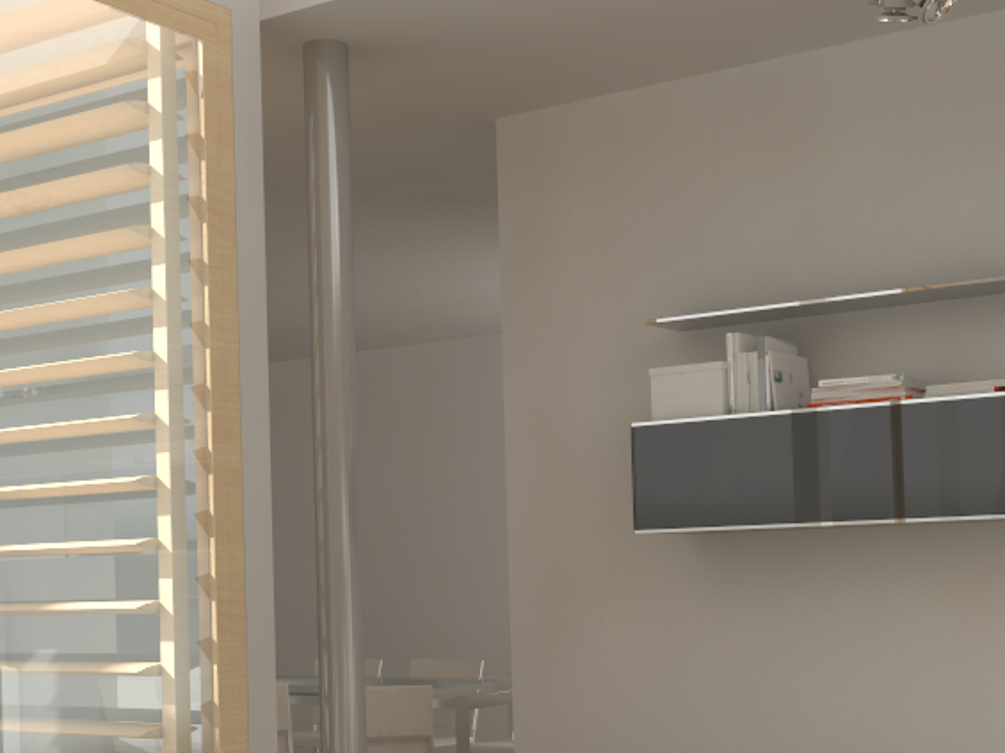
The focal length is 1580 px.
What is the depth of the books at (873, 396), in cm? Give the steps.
Edges: (810, 398), (924, 396)
Actual size ≈ 30.2 cm
Size in pixels = sqrt((924 - 810)^2 + (398 - 396)^2) = 114 px
Depth = focal length * actual size / size in pixels = 1580 * 30.2 / 114 = 418.6 cm
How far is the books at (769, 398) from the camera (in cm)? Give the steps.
Edges: (772, 336), (773, 410)
Actual size ≈ 20.4 cm
Size in pixels = sqrt((773 - 772)^2 + (410 - 336)^2) = 74 px
Depth = focal length * actual size / size in pixels = 1580 * 20.4 / 74 = 435.6 cm
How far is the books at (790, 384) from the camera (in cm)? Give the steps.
Edges: (787, 354), (787, 409)
Actual size ≈ 15.3 cm
Size in pixels = 409 - 354 = 55 px
Depth = focal length * actual size / size in pixels = 1580 * 15.3 / 55 = 439.5 cm
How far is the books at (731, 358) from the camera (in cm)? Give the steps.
Edges: (736, 331), (729, 410)
Actual size ≈ 22.0 cm
Size in pixels = sqrt((736 - 729)^2 + (410 - 331)^2) = 79 px
Depth = focal length * actual size / size in pixels = 1580 * 22.0 / 79 = 440.0 cm
